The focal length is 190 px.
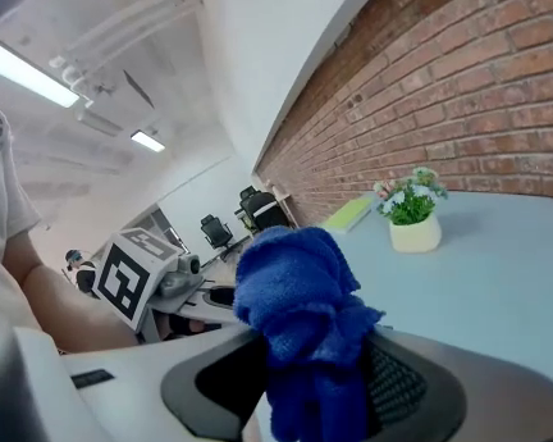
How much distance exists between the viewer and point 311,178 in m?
1.74

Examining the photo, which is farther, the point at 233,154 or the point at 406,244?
the point at 233,154

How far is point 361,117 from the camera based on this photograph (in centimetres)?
75.2

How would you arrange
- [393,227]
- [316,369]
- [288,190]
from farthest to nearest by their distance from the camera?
[288,190]
[393,227]
[316,369]

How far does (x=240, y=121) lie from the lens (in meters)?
2.49

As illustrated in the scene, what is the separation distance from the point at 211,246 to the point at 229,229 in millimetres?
659

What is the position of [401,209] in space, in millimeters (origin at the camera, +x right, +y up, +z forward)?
(281, 30, 382)

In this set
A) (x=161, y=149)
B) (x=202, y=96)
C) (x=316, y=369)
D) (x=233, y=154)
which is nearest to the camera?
(x=316, y=369)

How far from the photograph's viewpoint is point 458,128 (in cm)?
38.0

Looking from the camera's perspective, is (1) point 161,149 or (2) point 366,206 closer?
(2) point 366,206

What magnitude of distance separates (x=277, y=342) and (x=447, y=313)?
12.86 inches

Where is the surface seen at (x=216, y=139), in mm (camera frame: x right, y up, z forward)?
(-1565, 2089, 4844)

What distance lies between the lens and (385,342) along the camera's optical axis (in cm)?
6.7

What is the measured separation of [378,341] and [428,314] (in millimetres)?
293

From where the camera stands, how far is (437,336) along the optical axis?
205 mm

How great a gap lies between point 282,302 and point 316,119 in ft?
4.06

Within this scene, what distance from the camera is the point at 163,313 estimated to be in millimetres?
153

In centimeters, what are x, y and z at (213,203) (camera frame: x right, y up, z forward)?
(-165.1, 46.8, 506.5)

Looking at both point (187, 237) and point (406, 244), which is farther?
point (187, 237)

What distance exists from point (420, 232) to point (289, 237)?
41.4cm

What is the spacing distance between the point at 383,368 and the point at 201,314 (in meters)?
0.15

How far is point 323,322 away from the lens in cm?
8.0

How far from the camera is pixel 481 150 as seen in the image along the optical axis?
1.119 feet
